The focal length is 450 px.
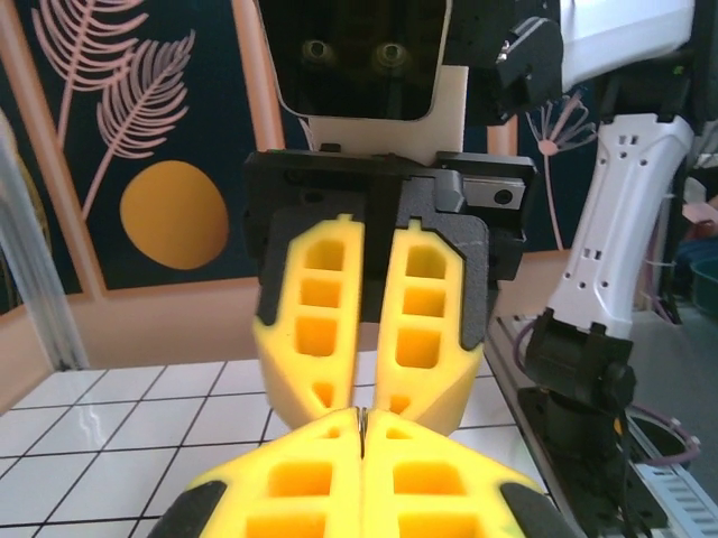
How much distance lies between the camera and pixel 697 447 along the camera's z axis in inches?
17.10

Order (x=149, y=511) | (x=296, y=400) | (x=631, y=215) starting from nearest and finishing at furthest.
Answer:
(x=296, y=400) → (x=631, y=215) → (x=149, y=511)

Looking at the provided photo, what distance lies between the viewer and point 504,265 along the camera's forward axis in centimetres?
16.0

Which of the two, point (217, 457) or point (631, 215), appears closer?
point (631, 215)

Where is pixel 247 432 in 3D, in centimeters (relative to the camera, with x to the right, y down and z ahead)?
(-13.5, 19.8, 54.4)

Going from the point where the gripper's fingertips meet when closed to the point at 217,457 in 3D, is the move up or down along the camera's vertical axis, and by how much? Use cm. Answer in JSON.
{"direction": "down", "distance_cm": 17.9}

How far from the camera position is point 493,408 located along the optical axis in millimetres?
539

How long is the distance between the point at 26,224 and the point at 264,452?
837 mm

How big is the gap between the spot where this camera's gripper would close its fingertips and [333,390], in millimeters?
14

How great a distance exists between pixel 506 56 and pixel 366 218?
126 mm

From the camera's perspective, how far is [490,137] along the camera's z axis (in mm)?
664

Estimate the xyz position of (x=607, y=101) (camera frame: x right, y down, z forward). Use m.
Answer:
(0.222, -0.151, 0.389)

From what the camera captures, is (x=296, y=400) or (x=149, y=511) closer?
(x=296, y=400)

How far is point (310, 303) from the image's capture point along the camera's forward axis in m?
0.122

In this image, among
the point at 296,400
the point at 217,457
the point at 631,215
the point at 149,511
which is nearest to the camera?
the point at 296,400

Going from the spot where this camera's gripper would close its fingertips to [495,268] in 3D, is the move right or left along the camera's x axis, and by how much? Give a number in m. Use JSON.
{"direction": "right", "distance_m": 0.049}

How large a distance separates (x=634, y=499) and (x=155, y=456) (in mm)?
500

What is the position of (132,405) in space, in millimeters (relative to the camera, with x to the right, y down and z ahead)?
(-316, 189, 621)

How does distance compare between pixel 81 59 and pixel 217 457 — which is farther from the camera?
pixel 81 59

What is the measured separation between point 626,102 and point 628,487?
0.347 m

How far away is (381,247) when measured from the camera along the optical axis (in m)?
0.155

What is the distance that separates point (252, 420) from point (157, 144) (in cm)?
44.4

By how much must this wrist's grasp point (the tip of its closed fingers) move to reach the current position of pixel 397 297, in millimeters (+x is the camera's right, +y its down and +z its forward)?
(9, -27, 22)

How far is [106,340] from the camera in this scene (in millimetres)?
801

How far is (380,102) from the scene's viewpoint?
127mm

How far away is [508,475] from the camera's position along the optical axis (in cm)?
6.5

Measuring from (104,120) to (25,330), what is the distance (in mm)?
376
